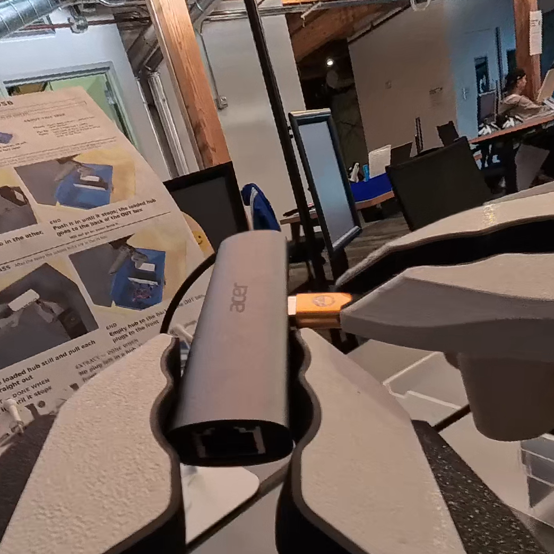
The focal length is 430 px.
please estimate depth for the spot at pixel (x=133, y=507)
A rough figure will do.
Around 0.06 m
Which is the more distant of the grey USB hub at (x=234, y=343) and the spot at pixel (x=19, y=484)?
The grey USB hub at (x=234, y=343)
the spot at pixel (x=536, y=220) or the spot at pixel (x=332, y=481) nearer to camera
The spot at pixel (x=332, y=481)
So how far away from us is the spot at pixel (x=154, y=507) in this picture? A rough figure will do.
Around 0.06 m
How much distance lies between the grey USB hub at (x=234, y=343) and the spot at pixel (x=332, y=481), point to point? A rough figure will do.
Around 0.05 m
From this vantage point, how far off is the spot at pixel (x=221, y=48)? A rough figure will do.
Around 5.61 m
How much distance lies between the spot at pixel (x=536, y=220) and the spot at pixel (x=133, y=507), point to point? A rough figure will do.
Around 0.13 m
